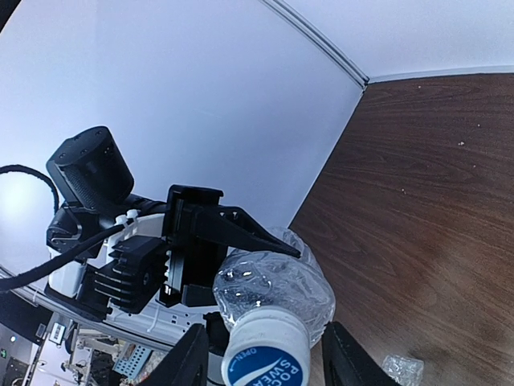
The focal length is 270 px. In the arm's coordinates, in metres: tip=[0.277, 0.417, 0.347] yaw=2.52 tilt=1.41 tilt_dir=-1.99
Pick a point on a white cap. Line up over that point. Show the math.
White cap: pixel (268, 351)
Going straight down, the gripper lands at: (265, 337)
Gap right in the picture ≈ 0.013 m
Gap up in the picture ≈ -0.011 m
Picture right, in the arm's axes = (cos(yaw), sin(yaw)) = (cos(2.52), sin(2.52)) = (-0.813, 0.582)
Picture up, in the arm's axes = (-sin(yaw), cos(yaw)) = (-0.582, -0.813)
Move = gap right × picture right + gap up × picture up = 0.013 × (-0.813, 0.582) + (-0.011) × (-0.582, -0.813) = (-0.004, 0.017) m
Target = tip + move = (0.277, 0.417) + (-0.004, 0.017) = (0.273, 0.434) m
Length of the move = √((-0.004)² + 0.017²) = 0.017 m
Already lined up (within 0.02 m)? 0.017 < 0.02, so yes
